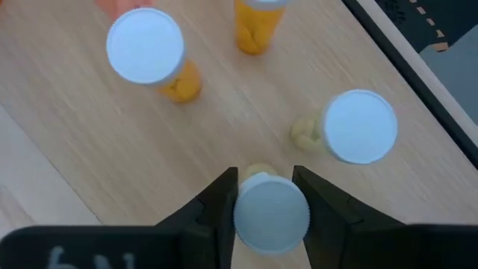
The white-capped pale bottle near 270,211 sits 1 inch from the gripper's fingertips.
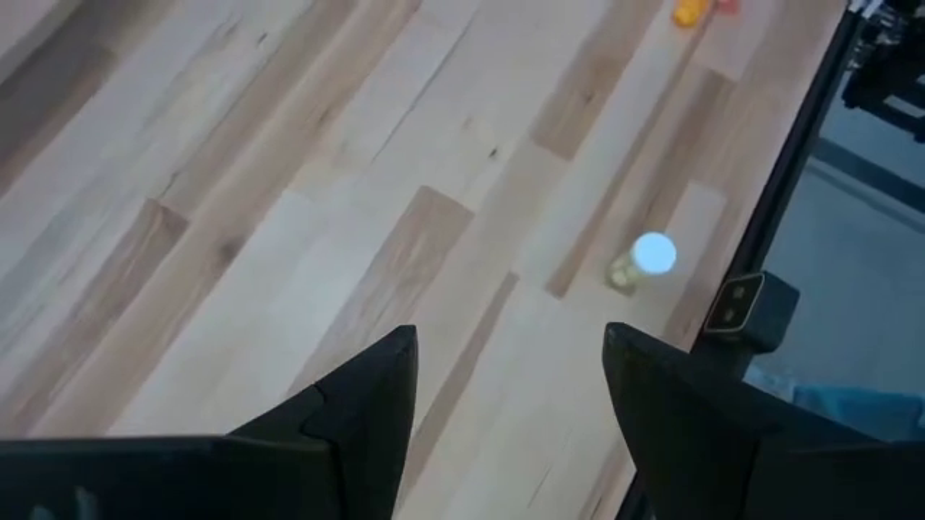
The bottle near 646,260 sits 8 inches from the gripper's fingertips.
